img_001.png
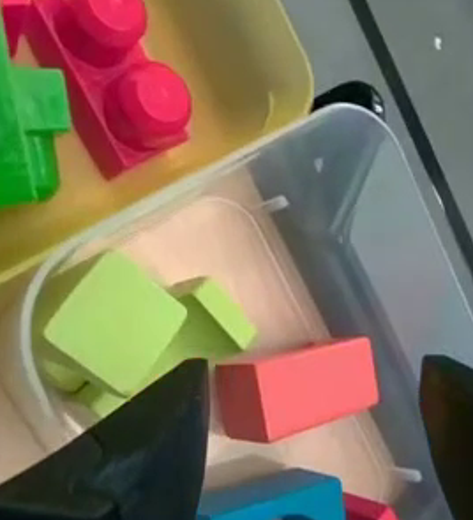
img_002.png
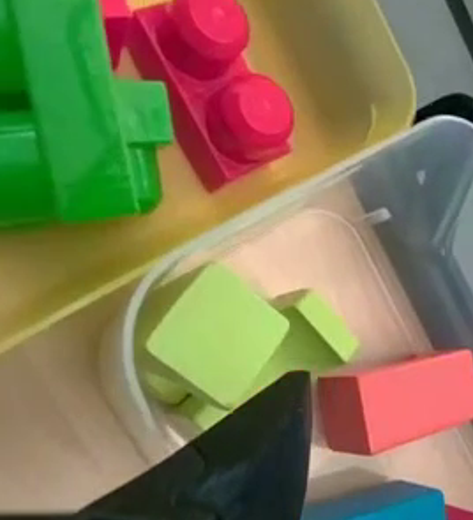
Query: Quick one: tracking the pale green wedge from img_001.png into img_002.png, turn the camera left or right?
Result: right
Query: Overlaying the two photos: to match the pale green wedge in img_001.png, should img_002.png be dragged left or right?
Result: left
